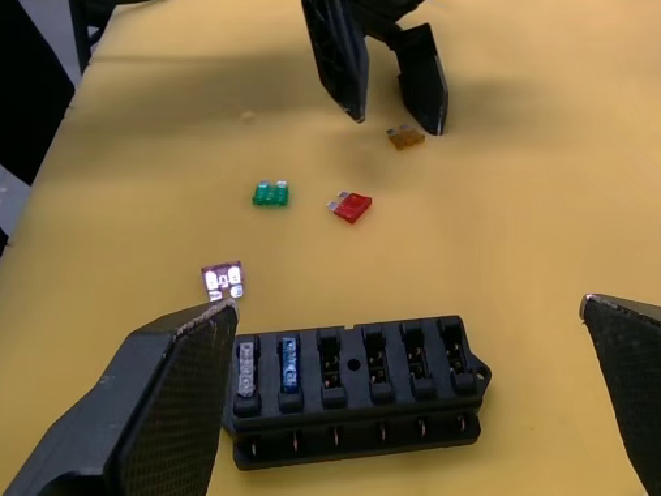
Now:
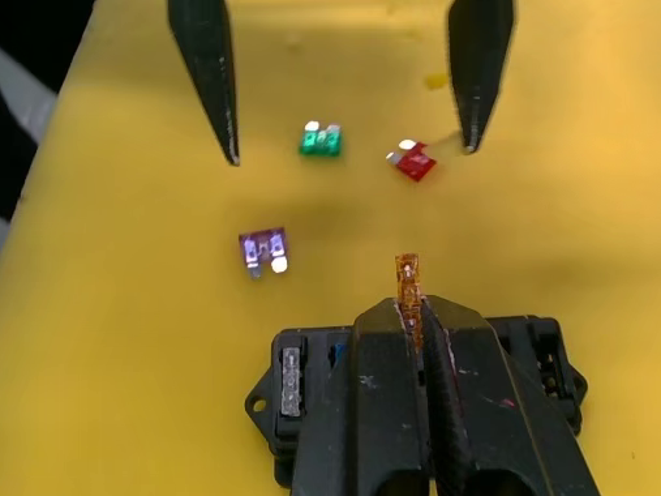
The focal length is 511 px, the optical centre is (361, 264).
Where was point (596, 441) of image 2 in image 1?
[499, 418]
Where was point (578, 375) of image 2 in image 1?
[483, 365]
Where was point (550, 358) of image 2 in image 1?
[456, 346]
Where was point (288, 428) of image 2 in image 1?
[245, 406]
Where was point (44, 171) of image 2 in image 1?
[32, 222]
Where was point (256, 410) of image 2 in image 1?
hidden
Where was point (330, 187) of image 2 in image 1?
[279, 229]
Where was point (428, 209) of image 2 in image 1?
[361, 244]
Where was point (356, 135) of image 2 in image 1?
[300, 188]
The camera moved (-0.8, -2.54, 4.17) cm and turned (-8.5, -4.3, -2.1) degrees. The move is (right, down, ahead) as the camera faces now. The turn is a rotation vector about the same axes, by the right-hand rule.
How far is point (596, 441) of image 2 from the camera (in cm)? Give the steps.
Same point in image 1: (499, 418)
Lens distortion: small
Corrected for the turn = (499, 418) rotated by (8.5, 4.3, 2.1) degrees = (531, 346)
Shift in y = 346 - 441 = -95 px
Pixels from centre = 346 - 264 = 82 px
Depth = (focal length * move down - pixels from centre * move ahead) / shift = (511 * (-2.54) - 82 * 4.17) / (-95) = (-1297.94 - 341.94) / (-95) = -1639.88 / (-95) = 17.3 cm
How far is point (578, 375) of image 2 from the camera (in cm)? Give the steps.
Same point in image 1: (483, 365)
Lens distortion: small
Corrected for the turn = (483, 365) rotated by (8.5, 4.3, 2.1) degrees = (519, 294)
Shift in y = 294 - 375 = -81 px
Pixels from centre = 294 - 264 = 30 px
Depth = (focal length * move down - pixels from centre * move ahead) / shift = (511 * (-2.54) - 30 * 4.17) / (-81) = (-1297.94 - 125.1) / (-81) = -1423.04 / (-81) = 17.6 cm
